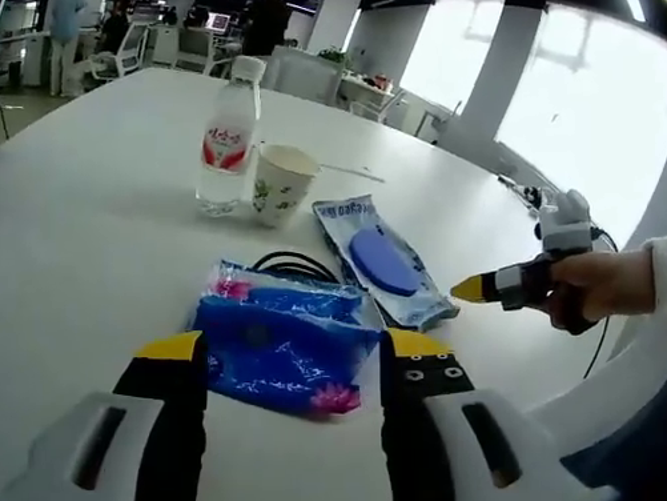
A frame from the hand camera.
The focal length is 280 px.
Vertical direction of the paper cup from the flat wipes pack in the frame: up
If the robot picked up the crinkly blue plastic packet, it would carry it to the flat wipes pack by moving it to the right in the frame.
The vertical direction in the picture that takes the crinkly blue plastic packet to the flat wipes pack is up.
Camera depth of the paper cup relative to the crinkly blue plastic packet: farther.
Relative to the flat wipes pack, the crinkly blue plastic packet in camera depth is closer.
